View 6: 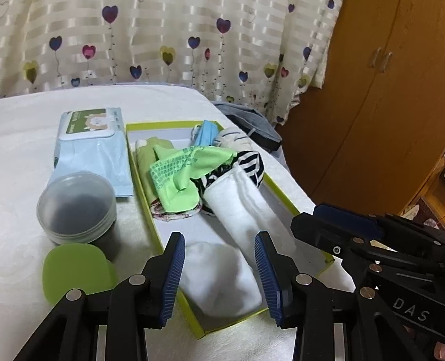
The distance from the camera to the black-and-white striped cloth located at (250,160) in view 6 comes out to 24.0 centimeters.
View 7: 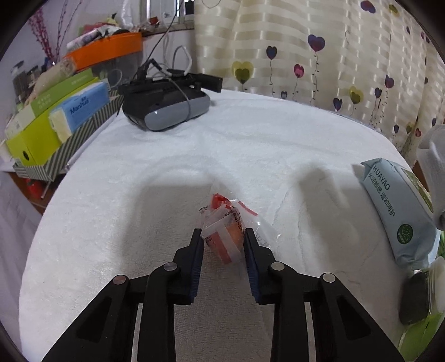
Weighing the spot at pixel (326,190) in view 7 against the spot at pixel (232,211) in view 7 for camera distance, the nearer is the spot at pixel (232,211) in view 7.
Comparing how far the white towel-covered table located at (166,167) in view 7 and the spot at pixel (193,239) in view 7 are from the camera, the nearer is the spot at pixel (193,239) in view 7.
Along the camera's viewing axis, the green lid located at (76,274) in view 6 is 10.1 centimeters out.
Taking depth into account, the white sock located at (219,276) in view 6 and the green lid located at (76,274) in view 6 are 9.5 centimeters apart.
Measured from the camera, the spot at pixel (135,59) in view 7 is 41.8 centimeters away.
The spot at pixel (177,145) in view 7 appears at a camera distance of 21.3 centimeters.
